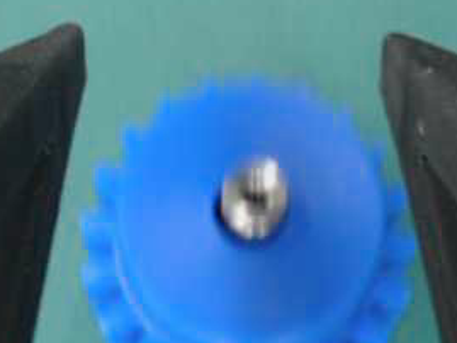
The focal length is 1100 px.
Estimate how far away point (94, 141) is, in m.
0.249
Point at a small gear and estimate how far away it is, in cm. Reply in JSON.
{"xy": [247, 245], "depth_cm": 19.5}
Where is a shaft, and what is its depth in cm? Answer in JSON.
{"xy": [255, 196], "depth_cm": 19.6}
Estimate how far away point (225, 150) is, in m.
0.203
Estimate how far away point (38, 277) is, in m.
0.135
